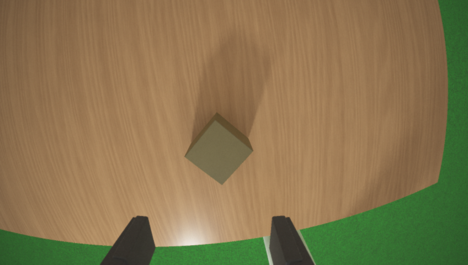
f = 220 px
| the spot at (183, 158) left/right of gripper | left |
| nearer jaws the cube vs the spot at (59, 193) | the cube |
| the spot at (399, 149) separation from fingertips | 35.6cm |
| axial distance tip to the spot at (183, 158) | 18.8cm |
